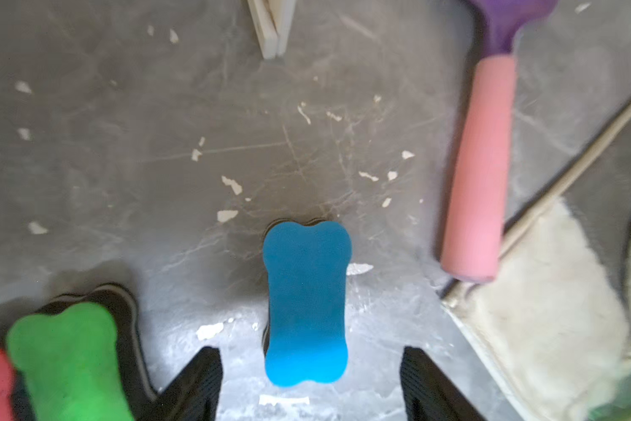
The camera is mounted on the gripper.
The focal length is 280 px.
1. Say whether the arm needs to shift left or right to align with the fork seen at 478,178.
Right.
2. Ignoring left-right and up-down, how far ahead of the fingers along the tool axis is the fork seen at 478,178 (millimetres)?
68 mm.
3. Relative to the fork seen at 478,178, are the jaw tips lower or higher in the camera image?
Lower.
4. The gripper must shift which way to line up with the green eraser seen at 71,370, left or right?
Left.
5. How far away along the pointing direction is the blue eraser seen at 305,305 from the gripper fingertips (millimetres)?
31 mm.
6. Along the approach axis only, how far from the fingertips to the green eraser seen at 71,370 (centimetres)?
1.1 cm.
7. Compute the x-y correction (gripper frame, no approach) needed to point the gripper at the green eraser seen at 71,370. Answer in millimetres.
96 mm to the left and 20 mm down.
